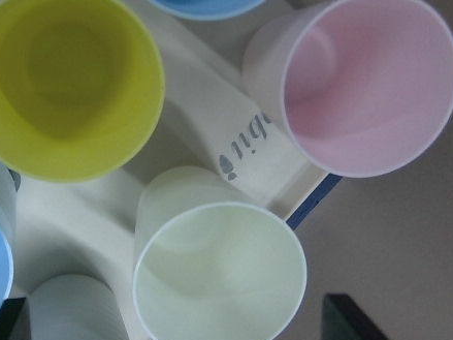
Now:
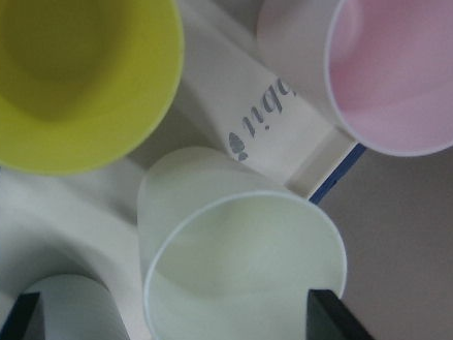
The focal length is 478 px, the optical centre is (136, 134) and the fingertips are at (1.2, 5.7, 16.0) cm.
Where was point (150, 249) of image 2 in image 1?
[139, 250]
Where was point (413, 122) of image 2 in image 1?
[368, 149]
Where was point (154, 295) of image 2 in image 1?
[145, 290]
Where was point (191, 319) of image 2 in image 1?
[177, 314]
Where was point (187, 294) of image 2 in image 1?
[175, 293]
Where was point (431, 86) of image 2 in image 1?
[387, 118]
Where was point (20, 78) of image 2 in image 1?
[40, 103]
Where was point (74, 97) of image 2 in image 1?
[83, 121]
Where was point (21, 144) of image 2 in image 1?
[37, 157]
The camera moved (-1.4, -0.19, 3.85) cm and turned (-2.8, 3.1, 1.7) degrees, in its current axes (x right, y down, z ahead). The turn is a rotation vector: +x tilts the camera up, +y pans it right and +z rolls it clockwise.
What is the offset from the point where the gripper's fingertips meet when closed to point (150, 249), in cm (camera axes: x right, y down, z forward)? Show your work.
Same point in image 1: (139, 250)
Lens distortion: small
With the camera's turn undone = (139, 250) rotated by (2.8, -3.1, -1.7) degrees = (116, 226)
Parallax in x = 116 - 150 = -34 px
Pixels from centre = 116 - 136 = -20 px
Depth = (focal length * move right - pixels from centre * move ahead) / parallax = (478 * (-1.4) - (-20) * 3.85) / (-34) = (-669.2 - (-77)) / (-34) = -592.2 / (-34) = 17.4 cm
Right of the camera = (x - centre x) * depth / focal length = (150 - 136) * 17.4 / 478 = 0.5 cm
Down from the camera = (y - centre y) * depth / focal length = (249 - 134) * 17.4 / 478 = 4.2 cm
Offset = (right, down, depth) - fingertips = (0.5, 4.2, 17.4) - (1.2, 5.7, 16.0) = (-0.7, -1.5, 1.4) cm
Between the fingers? no
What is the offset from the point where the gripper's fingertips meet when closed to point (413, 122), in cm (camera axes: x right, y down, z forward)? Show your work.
Same point in image 1: (368, 149)
Lens distortion: small
With the camera's turn undone = (368, 149) rotated by (2.8, -3.1, -1.7) degrees = (337, 119)
Parallax in x = 337 - 413 = -76 px
Pixels from centre = 337 - 136 = 201 px
Depth = (focal length * move right - pixels from centre * move ahead) / parallax = (478 * (-1.4) - 201 * 3.85) / (-76) = (-669.2 - 773.85) / (-76) = -1443.05 / (-76) = 19.0 cm
Right of the camera = (x - centre x) * depth / focal length = (413 - 136) * 19.0 / 478 = 11.0 cm
Down from the camera = (y - centre y) * depth / focal length = (122 - 134) * 19.0 / 478 = -0.5 cm
Offset = (right, down, depth) - fingertips = (11.0, -0.5, 19.0) - (1.2, 5.7, 16.0) = (9.8, -6.2, 3.0) cm
Between the fingers? no
